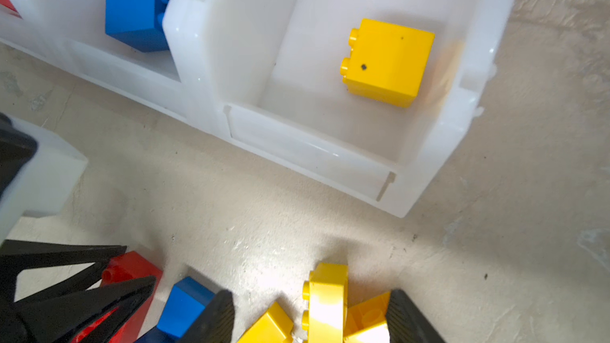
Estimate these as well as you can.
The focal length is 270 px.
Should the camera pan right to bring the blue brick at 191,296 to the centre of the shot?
no
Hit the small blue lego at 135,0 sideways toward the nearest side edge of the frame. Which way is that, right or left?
left
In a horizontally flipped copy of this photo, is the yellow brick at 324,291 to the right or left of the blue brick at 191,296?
left
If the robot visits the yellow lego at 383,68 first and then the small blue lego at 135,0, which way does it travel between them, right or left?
left
